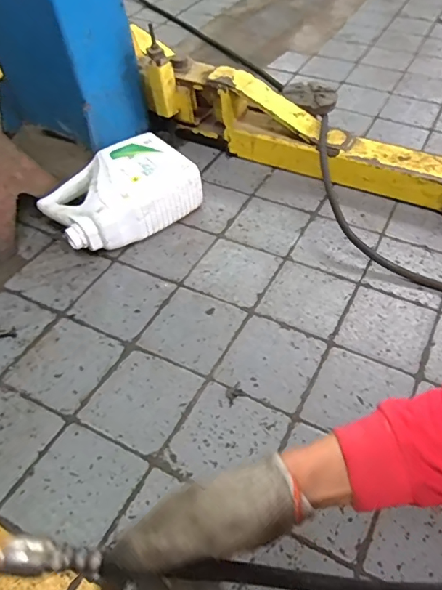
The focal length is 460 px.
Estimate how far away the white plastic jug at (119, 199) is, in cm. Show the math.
Opposite edges: (66, 238), (194, 163)
Physical size ≈ 30.4 cm
Apparent size = √((194 − 66)² + (238 − 163)²) = 148 px
Depth = focal length × physical size ÷ apparent size = 460 × 30.4 ÷ 148 = 94.5 cm
